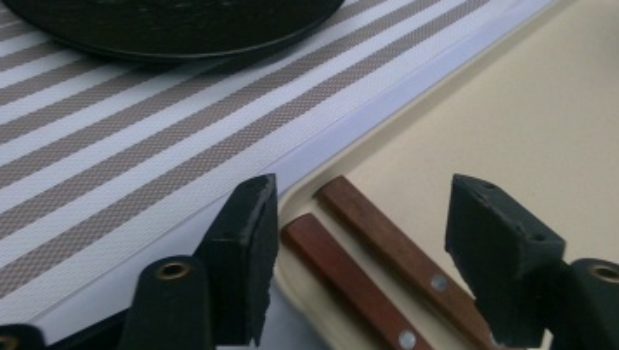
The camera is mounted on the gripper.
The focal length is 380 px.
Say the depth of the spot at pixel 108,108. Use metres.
0.192
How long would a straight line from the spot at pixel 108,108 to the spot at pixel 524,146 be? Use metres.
0.221
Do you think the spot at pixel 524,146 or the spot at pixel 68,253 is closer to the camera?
spot at pixel 68,253
